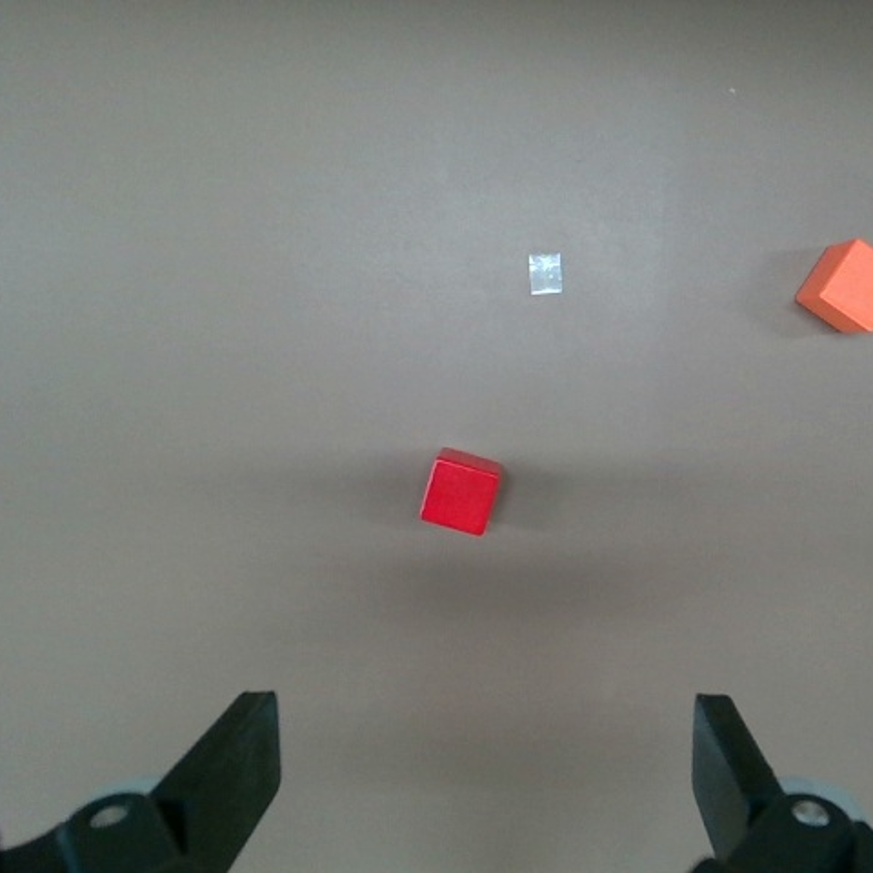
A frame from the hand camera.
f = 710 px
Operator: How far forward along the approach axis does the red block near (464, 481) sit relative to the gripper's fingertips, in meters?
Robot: 0.35 meters.
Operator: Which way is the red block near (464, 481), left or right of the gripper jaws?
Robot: Left.
